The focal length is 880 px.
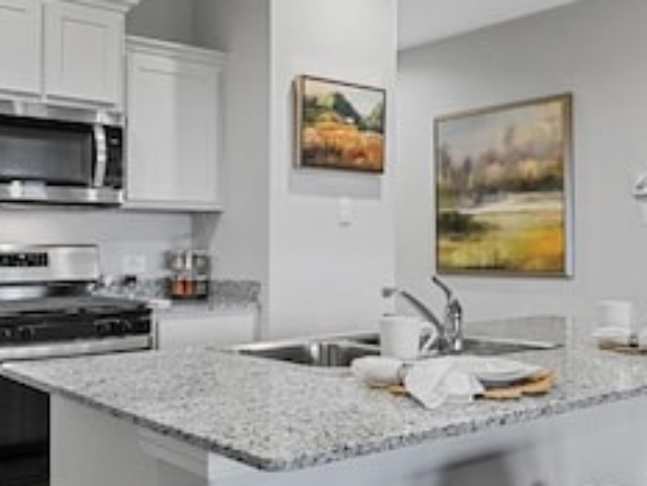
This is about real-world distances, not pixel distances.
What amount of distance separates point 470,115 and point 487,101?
0.14 metres

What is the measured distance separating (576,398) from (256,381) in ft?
1.97

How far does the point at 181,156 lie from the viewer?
4.25 metres

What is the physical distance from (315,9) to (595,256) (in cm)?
227

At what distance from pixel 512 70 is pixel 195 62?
238cm

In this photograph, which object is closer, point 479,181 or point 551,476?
point 551,476

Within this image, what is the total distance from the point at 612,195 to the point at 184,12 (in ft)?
8.64

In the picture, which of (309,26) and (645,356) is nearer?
(645,356)

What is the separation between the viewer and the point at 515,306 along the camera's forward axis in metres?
5.72

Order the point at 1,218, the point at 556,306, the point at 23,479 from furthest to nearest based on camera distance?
the point at 556,306
the point at 1,218
the point at 23,479

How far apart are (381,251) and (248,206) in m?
0.75

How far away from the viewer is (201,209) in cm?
433

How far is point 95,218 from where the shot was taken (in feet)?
13.9

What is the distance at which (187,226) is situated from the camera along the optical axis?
15.0 feet

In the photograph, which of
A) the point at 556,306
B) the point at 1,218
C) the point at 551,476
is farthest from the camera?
the point at 556,306

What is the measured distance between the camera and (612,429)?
211 centimetres

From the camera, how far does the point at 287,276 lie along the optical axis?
4129 millimetres

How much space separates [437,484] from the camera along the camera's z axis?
1686 millimetres

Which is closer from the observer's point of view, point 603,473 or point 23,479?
point 603,473

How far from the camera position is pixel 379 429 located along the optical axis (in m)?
1.29

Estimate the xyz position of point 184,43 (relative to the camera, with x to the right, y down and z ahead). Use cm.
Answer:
(-73, -102, 464)

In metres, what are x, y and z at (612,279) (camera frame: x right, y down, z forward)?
(1.68, 0.22, 5.19)

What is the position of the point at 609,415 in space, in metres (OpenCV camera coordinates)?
(0.69, 0.42, 2.11)
